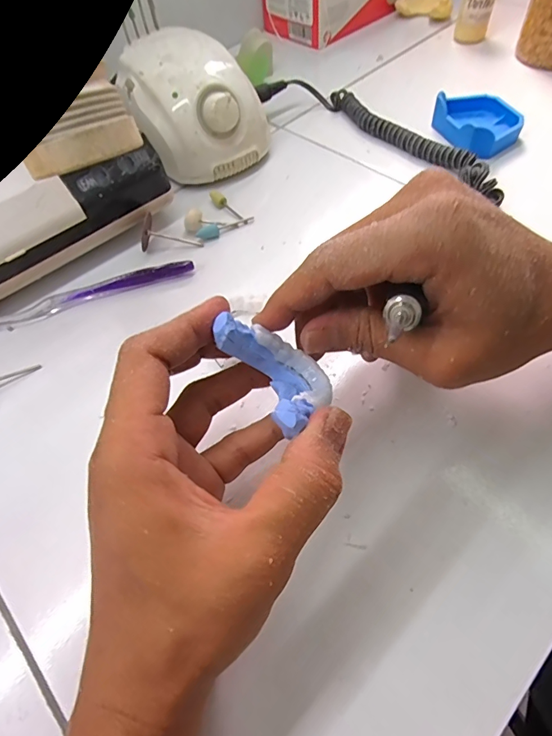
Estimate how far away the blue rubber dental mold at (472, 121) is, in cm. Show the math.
Edges: (431, 125), (523, 125)
Real size ≈ 8.5 cm
Size in pixels = 523 - 431 = 92 px
Focal length ≈ 430 px
Distance from the camera = focal length × real size / size in pixels = 430 × 8.5 / 92 = 39.7 cm
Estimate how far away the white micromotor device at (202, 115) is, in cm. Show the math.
Edges: (155, 30), (236, 175)
Real size ≈ 15.2 cm
Size in pixels = √((236 - 155)² + (175 - 30)²) = 166 px
Distance from the camera = focal length × real size / size in pixels = 430 × 15.2 / 166 = 39.4 cm
